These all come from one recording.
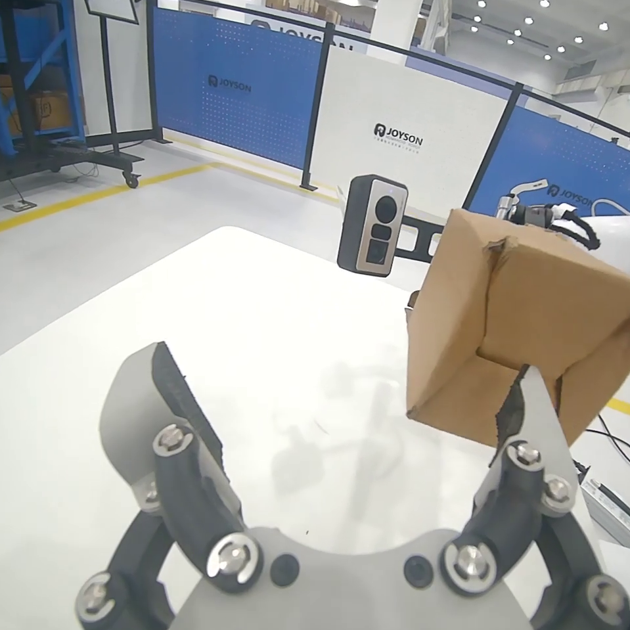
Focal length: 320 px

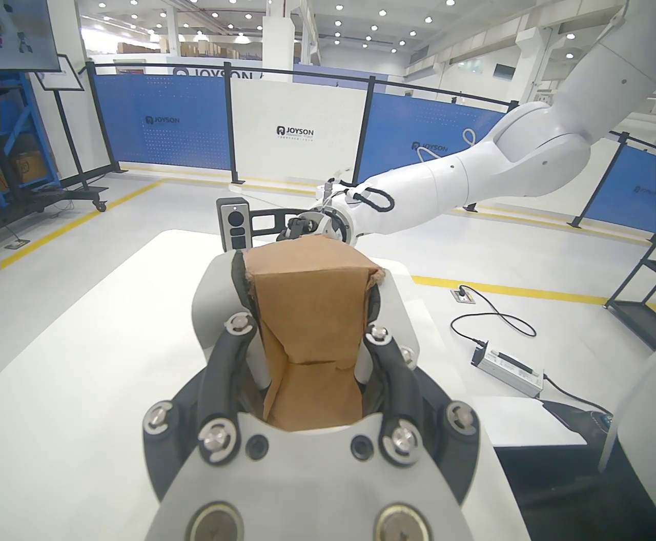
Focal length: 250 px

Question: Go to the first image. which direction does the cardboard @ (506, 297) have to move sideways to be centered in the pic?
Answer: left

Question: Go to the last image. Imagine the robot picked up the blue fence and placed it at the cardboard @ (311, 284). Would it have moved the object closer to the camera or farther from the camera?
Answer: closer

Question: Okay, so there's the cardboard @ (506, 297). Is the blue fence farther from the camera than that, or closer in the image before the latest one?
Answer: farther

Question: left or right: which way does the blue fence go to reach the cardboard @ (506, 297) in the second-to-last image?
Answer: right

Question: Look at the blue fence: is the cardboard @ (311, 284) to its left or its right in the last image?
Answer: right

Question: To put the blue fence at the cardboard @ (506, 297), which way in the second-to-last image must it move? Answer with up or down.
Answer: down

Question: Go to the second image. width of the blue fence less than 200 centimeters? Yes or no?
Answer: yes

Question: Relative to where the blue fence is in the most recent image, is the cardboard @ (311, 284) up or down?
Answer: down

